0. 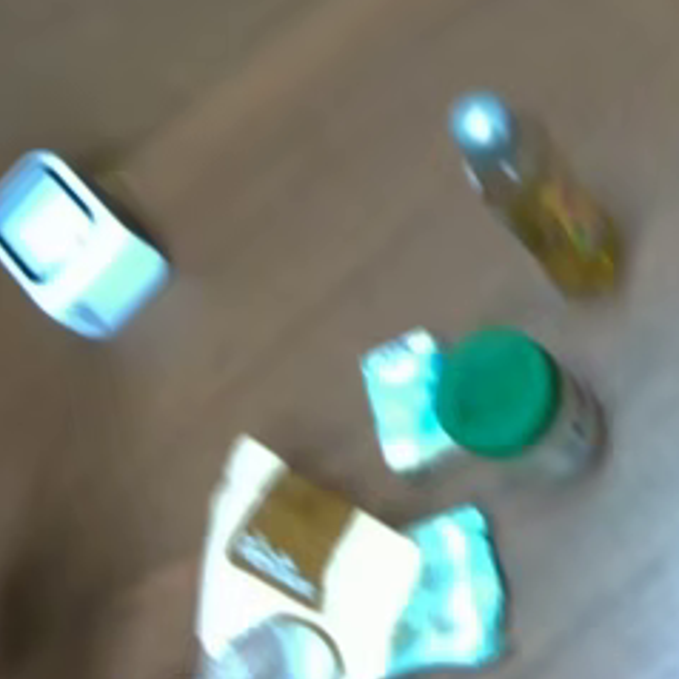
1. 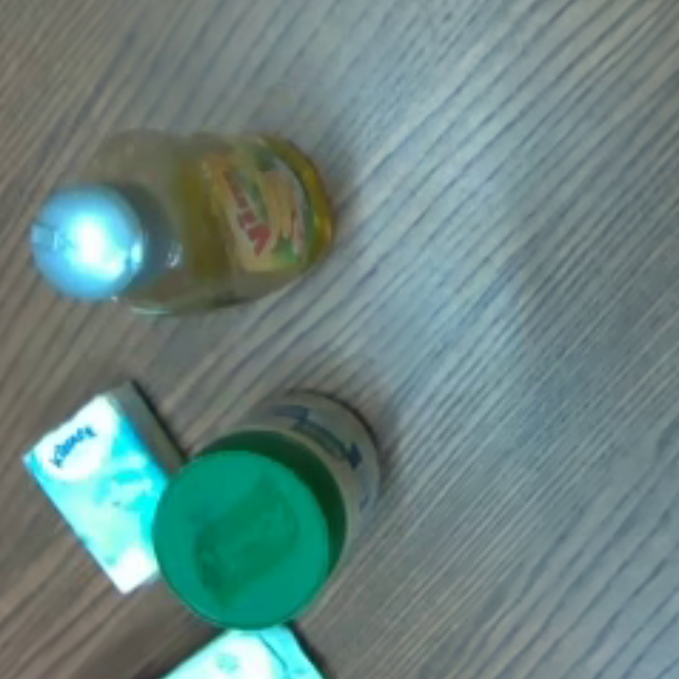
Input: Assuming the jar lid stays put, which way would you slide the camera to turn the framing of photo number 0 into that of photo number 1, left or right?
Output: right
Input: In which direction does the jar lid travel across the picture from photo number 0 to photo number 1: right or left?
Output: left
